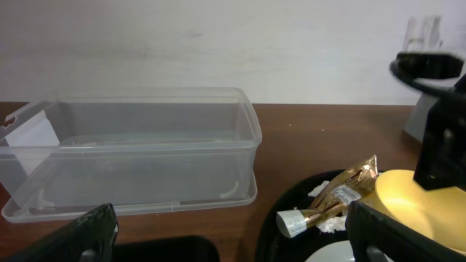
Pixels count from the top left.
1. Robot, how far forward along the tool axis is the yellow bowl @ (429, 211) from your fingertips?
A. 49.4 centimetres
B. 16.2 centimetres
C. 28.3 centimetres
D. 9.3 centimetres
B. 16.2 centimetres
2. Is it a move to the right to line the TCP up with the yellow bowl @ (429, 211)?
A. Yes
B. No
A. Yes
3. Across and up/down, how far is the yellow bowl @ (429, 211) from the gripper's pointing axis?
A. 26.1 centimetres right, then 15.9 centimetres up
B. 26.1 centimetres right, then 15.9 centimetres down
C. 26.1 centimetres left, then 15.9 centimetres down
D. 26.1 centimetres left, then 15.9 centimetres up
B. 26.1 centimetres right, then 15.9 centimetres down
